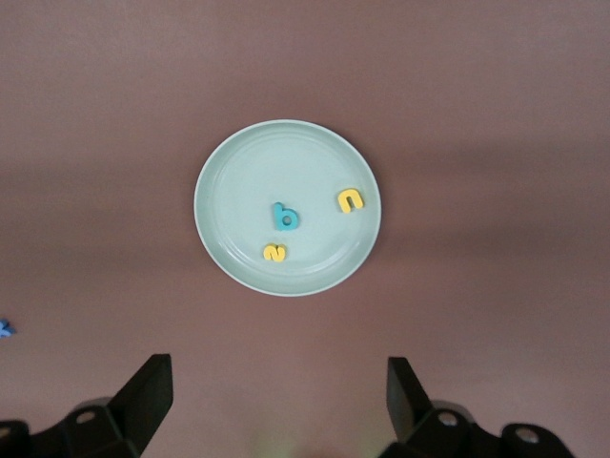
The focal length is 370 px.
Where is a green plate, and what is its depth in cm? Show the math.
Pixel: (276, 169)
Edges: (194, 208), (380, 208)
Apparent size = 380 - 194 = 186 px
Physical size ≈ 19.8 cm
Depth = focal length × physical size / apparent size = 370 × 19.8 / 186 = 39.4 cm
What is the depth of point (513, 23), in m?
0.339
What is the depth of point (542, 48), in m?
0.345
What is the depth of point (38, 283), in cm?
47.0
